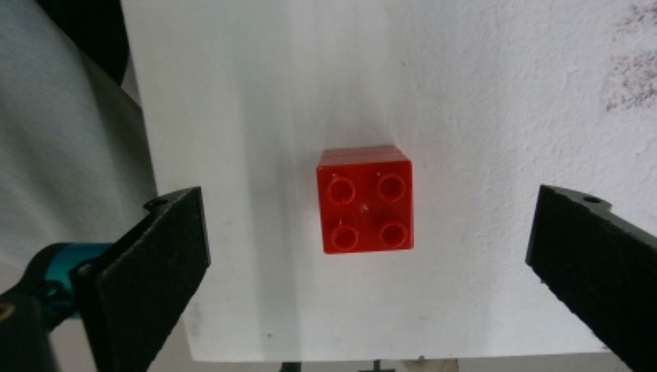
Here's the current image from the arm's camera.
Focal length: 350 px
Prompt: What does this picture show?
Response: A red toy brick with four studs sits on a white surface between the two black jaws of a gripper.

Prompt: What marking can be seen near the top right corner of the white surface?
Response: There are dark, speckled smudges there.

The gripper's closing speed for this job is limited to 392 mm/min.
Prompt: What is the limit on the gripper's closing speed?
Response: 392 mm/min

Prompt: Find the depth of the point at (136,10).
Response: around 14.0 cm

